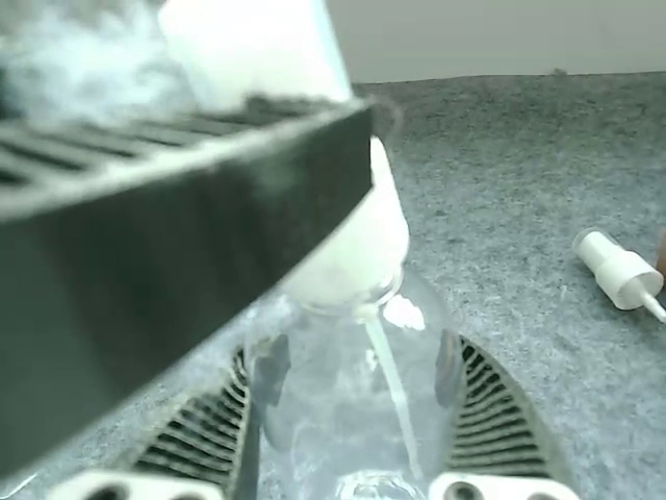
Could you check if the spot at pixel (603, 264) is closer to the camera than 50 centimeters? yes
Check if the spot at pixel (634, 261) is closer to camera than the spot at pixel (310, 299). no
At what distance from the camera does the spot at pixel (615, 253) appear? 22.1 centimeters
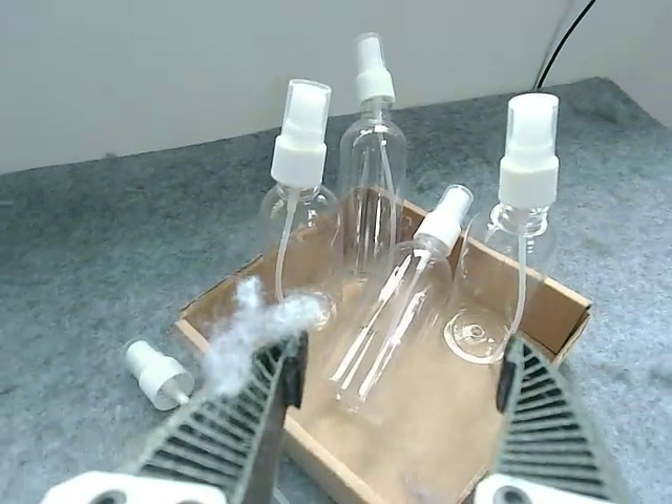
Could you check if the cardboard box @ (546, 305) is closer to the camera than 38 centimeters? yes
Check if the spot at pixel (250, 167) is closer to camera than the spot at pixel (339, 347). no
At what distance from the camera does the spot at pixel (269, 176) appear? 38.8 centimeters
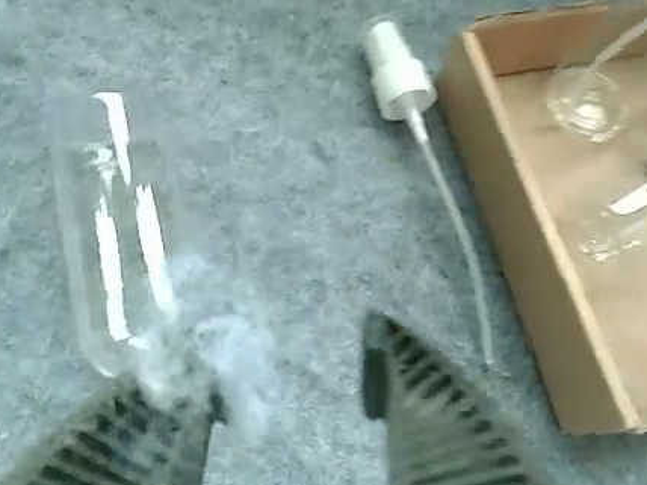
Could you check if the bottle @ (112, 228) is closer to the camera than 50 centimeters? yes
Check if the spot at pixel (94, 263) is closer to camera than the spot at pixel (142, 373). no
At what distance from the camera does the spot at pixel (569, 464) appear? 25.4 centimeters
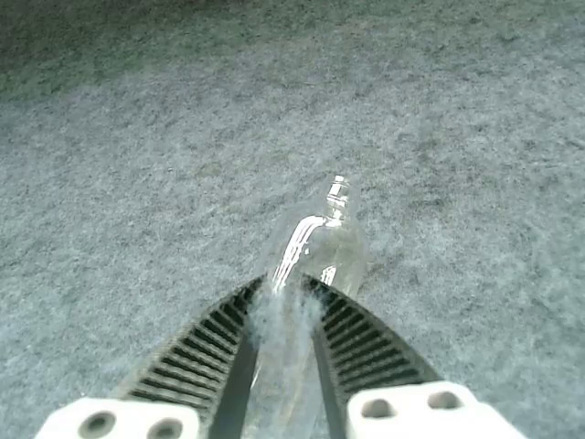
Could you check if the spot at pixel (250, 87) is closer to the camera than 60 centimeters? yes
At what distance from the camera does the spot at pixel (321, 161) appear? 22.4 centimeters
